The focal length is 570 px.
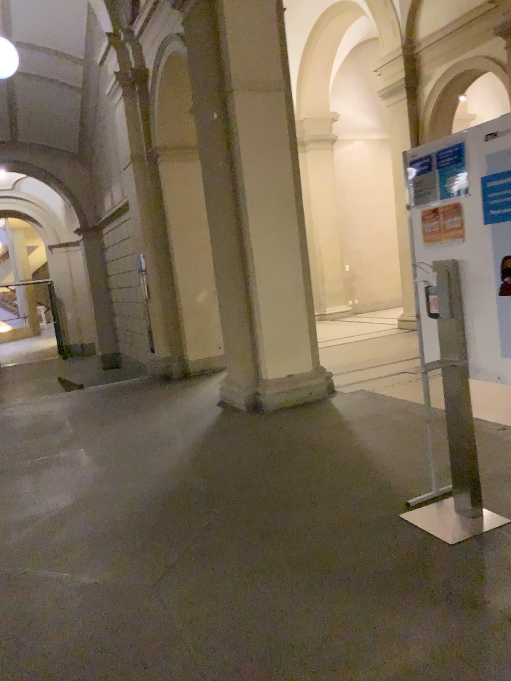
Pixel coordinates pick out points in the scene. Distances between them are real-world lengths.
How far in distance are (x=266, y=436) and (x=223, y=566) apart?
2029mm

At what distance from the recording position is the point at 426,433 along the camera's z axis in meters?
3.26

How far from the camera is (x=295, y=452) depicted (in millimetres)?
4270

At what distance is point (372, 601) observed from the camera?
2.32m

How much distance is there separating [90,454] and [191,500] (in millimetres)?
1563

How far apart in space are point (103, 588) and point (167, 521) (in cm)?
69

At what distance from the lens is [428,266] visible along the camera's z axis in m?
2.92

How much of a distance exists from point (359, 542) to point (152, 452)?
2.31 metres

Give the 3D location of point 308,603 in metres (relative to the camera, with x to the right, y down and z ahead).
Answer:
(0.23, 1.13, 2.36)

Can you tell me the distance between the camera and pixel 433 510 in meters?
3.01

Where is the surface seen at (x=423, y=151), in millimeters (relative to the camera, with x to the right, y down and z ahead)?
(862, -927, 2885)

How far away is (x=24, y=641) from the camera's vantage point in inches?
91.4

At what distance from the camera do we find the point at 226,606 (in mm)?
2408

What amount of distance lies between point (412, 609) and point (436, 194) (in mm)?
1919

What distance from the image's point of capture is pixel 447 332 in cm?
287

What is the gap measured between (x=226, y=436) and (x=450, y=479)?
214 centimetres

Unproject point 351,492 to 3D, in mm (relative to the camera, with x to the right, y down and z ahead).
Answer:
(591, 970, 3445)

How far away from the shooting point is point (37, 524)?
11.5 feet
